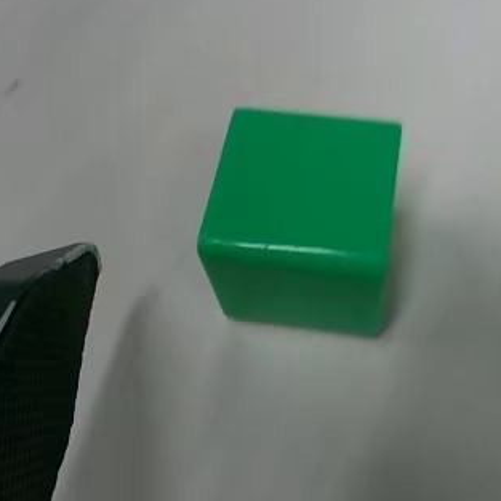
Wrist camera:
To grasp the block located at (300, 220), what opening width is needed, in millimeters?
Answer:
30 mm
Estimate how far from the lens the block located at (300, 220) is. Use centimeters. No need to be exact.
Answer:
10 cm
